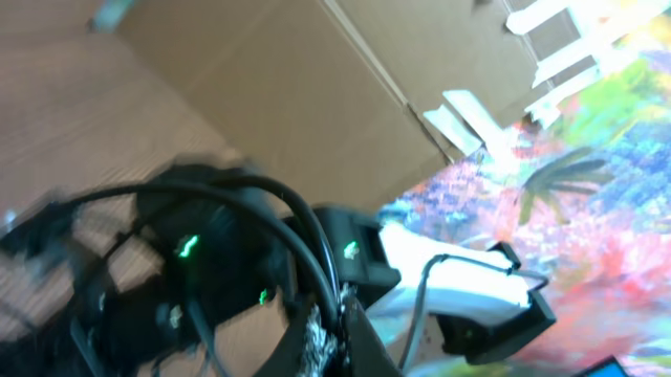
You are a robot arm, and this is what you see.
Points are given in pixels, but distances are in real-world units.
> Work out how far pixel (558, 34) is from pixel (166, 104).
943 millimeters.
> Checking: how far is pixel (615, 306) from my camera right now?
1265 millimeters.
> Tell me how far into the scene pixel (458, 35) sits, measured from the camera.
795 millimeters.
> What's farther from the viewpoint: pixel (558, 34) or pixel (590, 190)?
Pixel (590, 190).
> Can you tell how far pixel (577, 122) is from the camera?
904 millimeters.
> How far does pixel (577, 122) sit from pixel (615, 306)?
824 millimeters.
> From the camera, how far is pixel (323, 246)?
92 millimeters.
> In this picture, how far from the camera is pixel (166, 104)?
814 millimeters.
